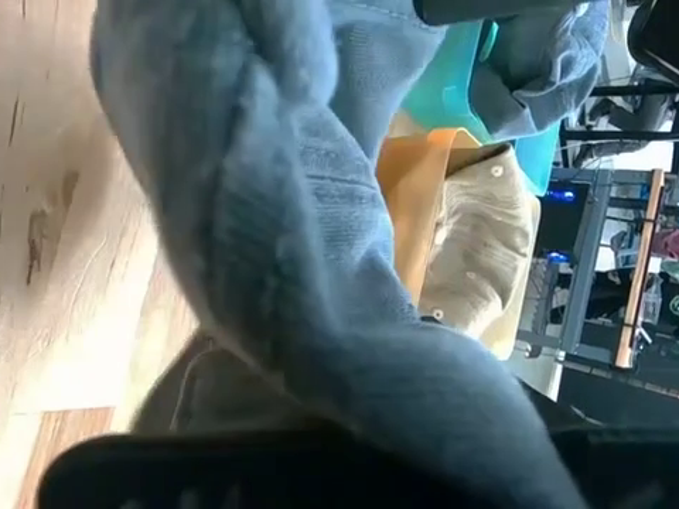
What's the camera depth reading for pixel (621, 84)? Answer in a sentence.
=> The depth of pixel (621, 84) is 340.8 cm.
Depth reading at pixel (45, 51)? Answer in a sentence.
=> The distance from the camera to pixel (45, 51) is 19.2 cm.
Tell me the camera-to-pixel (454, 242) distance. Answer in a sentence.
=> Along the camera's viewing axis, pixel (454, 242) is 39.1 cm out.
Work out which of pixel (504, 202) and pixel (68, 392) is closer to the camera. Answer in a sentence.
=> Of pixel (504, 202) and pixel (68, 392), nearest the camera position is pixel (68, 392).
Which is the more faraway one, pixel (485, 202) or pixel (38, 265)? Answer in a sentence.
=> Seen from the camera, of pixel (485, 202) and pixel (38, 265) the further one is pixel (485, 202).
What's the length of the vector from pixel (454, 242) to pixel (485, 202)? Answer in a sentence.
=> Pixel (454, 242) and pixel (485, 202) are 4.6 cm apart.
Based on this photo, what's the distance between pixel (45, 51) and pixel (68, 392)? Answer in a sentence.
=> The estimated distance from pixel (68, 392) to pixel (45, 51) is 14.8 cm.
